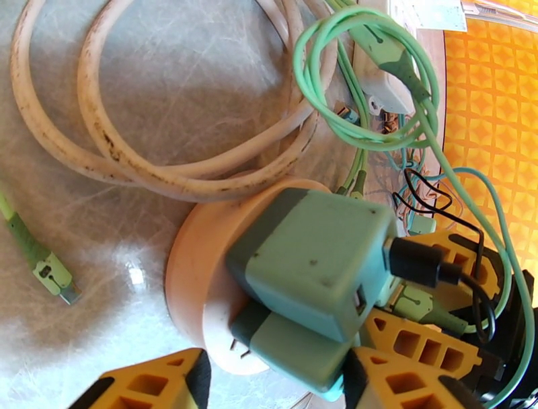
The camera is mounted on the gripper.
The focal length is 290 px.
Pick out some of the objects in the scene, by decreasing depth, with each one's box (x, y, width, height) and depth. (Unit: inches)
white plastic box: [353, 0, 114, 114], 7.1 in
white paper: [398, 0, 69, 32], 6.3 in
green USB cable: [393, 285, 74, 51], 4.4 in
green USB cable: [293, 0, 243, 408], 3.4 in
thick white cable: [11, 0, 325, 201], 3.3 in
green USB charger: [231, 301, 121, 101], 3.2 in
green USB charger: [225, 188, 172, 154], 3.1 in
green USB cable: [0, 193, 81, 112], 2.6 in

